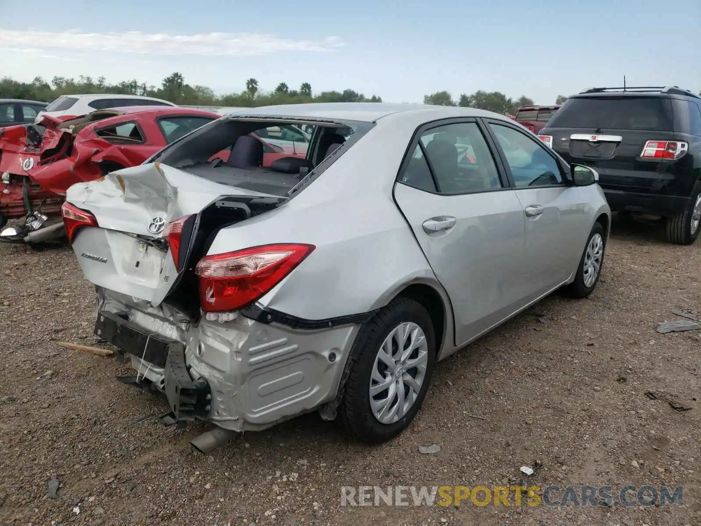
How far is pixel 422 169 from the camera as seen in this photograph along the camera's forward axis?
296cm

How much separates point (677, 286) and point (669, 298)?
0.47 m

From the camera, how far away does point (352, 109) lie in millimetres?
3160

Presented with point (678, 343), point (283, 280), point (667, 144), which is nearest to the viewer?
point (283, 280)

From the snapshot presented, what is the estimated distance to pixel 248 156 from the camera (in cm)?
357

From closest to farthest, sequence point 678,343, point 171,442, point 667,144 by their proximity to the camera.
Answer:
point 171,442 < point 678,343 < point 667,144

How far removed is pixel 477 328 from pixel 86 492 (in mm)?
2162

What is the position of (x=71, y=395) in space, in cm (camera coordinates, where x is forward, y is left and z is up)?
(321, 158, -75)

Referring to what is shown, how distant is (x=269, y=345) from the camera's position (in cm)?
219

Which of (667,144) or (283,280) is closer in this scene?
(283,280)

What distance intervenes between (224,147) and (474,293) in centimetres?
182

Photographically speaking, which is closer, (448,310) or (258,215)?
(258,215)

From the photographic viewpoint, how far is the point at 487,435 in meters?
2.93

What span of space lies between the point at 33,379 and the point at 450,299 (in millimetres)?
2504

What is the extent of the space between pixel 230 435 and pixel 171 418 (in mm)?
265

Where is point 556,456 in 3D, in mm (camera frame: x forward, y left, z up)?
(2758, -1000, -940)

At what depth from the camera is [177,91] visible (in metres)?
47.7

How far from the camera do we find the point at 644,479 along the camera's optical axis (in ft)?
8.54

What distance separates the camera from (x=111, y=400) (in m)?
3.15

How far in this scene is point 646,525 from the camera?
2328 mm

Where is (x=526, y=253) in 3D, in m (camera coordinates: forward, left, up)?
(3.60, -1.12, 0.06)

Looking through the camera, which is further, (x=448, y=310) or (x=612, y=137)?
(x=612, y=137)

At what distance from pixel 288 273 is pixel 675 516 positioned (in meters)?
1.91
